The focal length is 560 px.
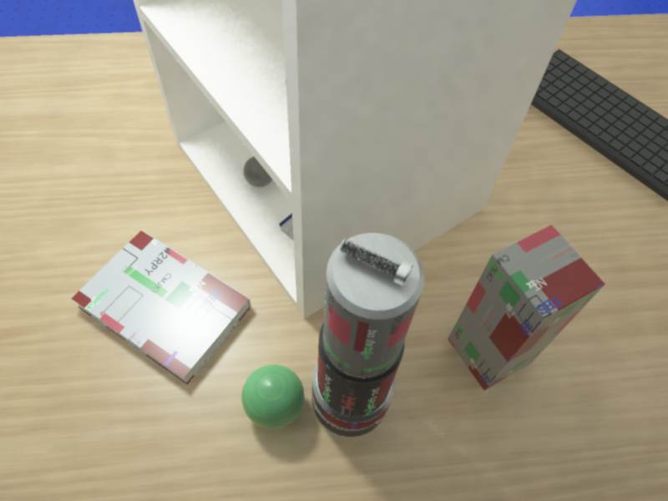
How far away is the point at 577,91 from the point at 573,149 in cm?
11.2

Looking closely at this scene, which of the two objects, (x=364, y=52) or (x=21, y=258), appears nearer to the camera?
(x=364, y=52)

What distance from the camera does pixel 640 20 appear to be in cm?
101.5

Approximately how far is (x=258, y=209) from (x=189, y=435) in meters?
0.296

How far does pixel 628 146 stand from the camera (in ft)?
2.726

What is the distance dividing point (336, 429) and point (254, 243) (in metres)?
0.256

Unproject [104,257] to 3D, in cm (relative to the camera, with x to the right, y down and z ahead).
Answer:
(-29.2, 0.9, 72.1)

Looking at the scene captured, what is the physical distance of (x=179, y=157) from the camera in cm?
81.1

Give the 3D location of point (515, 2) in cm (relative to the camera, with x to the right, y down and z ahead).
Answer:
(14.6, -19.9, 45.4)

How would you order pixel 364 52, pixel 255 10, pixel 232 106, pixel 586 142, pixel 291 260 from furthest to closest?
pixel 586 142
pixel 291 260
pixel 255 10
pixel 232 106
pixel 364 52

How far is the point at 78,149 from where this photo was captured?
813 mm

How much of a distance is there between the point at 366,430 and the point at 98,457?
0.283m

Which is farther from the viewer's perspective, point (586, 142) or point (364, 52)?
point (586, 142)

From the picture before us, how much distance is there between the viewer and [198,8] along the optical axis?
24.45 inches

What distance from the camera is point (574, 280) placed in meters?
0.500

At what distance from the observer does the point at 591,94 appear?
0.888 m

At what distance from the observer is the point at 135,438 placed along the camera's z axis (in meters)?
0.606

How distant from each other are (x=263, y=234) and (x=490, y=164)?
0.295m

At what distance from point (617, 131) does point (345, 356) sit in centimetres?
64.1

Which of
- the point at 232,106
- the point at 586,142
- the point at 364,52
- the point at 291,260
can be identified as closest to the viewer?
the point at 364,52

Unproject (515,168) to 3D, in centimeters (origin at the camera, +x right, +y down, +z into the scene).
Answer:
(26.4, -12.0, 82.3)

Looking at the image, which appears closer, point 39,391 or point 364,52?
point 364,52

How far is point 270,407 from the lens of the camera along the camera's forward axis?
1.864 feet
